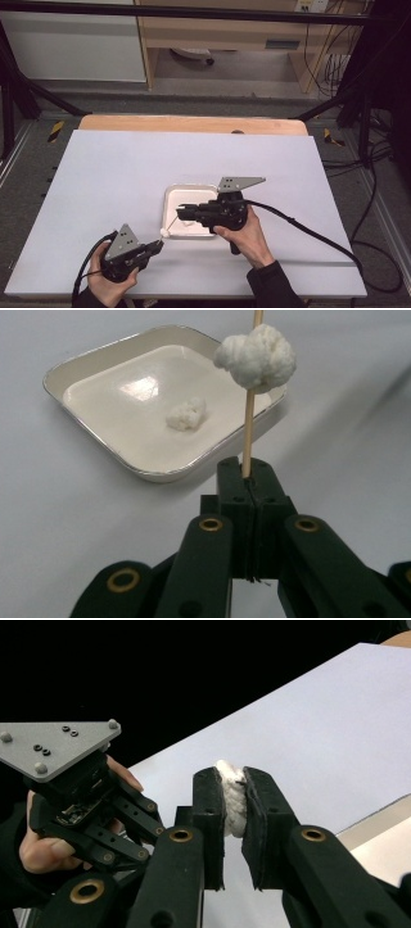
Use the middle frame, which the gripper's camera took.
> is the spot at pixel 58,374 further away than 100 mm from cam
yep
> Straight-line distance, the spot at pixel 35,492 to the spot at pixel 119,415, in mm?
In the real scene, the spot at pixel 35,492 and the spot at pixel 119,415 are separated by 80 mm, point to point.
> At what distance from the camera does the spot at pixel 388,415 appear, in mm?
The camera sees the spot at pixel 388,415 at a depth of 234 mm.
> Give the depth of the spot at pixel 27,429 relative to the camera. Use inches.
The range from the camera to the spot at pixel 27,429 is 8.1 in.
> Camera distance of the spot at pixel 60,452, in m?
The spot at pixel 60,452 sits 0.193 m from the camera.
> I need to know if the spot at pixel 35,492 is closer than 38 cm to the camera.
yep
